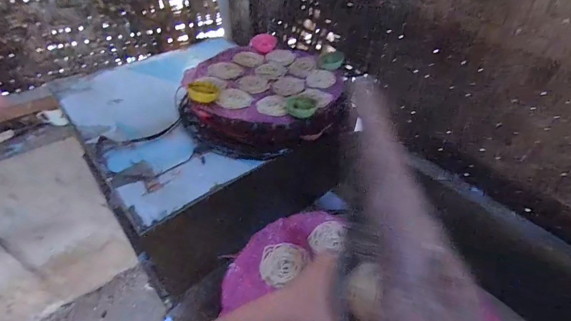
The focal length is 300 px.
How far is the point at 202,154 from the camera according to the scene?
0.585m

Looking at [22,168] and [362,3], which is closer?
[362,3]

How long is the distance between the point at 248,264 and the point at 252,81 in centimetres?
39.6

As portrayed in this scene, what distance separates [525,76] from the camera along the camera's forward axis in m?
0.571

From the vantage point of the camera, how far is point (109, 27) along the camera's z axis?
3.216 ft

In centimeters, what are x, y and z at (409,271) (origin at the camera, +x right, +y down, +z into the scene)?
(7.2, 6.5, 17.7)

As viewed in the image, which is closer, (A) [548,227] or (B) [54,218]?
(A) [548,227]

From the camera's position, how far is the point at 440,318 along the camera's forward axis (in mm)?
169

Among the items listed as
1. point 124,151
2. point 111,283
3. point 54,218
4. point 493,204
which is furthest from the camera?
point 111,283

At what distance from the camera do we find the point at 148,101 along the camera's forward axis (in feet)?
2.444

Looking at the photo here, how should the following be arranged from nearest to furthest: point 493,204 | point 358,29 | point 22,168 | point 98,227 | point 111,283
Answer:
1. point 493,204
2. point 358,29
3. point 22,168
4. point 98,227
5. point 111,283

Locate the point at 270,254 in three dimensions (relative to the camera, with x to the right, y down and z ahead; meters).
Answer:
(-0.023, 0.146, 0.470)

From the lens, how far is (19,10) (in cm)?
82.7

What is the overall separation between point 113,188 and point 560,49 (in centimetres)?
79.8

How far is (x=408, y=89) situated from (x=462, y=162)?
227mm

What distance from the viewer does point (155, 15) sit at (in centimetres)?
104.6

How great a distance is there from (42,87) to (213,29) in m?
0.601

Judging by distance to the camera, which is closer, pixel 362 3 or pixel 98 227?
pixel 362 3

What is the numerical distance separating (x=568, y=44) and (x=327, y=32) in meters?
0.542

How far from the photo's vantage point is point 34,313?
124.1 cm

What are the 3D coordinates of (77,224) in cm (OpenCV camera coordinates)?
(-79.6, 24.6, 116.7)

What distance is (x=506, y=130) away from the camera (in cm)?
64.0

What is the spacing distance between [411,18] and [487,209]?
1.608ft
